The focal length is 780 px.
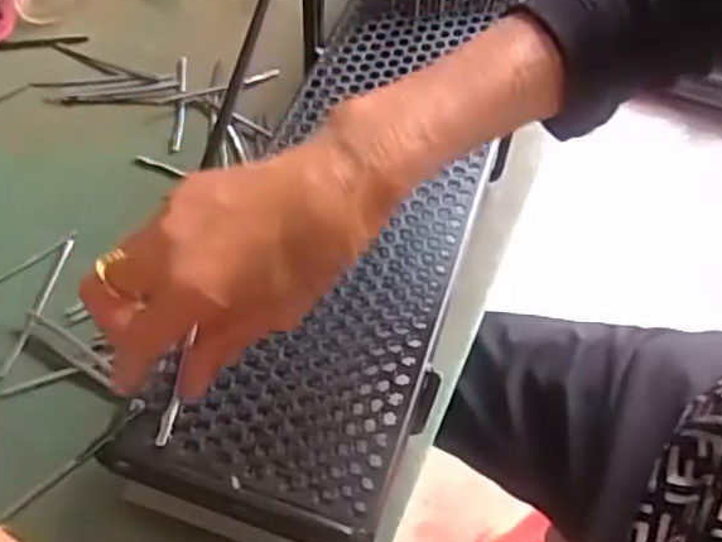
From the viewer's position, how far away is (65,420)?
484 mm

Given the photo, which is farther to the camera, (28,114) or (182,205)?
(28,114)

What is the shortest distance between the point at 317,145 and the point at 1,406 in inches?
11.38

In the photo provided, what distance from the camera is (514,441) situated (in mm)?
589

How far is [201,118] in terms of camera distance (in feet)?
2.028

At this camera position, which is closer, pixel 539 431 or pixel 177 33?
pixel 539 431

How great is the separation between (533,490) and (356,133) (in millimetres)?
356

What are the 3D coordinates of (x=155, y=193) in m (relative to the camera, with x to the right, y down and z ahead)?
(-0.153, -0.059, 0.580)

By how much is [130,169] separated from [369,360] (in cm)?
27.0

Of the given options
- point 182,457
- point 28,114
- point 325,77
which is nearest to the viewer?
point 182,457

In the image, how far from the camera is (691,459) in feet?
1.526

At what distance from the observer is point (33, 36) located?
0.653 metres

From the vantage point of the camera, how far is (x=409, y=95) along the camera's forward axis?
1.108 ft

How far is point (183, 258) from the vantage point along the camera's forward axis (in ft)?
1.026

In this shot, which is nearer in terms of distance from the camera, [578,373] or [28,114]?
[578,373]

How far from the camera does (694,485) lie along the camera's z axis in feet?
1.512

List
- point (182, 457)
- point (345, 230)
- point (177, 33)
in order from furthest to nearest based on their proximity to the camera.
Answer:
1. point (177, 33)
2. point (182, 457)
3. point (345, 230)

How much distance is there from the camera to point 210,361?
0.352 m

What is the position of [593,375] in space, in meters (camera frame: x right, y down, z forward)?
(0.166, 0.073, 0.559)

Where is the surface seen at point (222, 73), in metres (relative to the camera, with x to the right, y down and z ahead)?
(-0.118, -0.169, 0.652)

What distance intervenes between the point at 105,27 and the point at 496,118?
1.506 ft

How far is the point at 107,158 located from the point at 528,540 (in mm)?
576
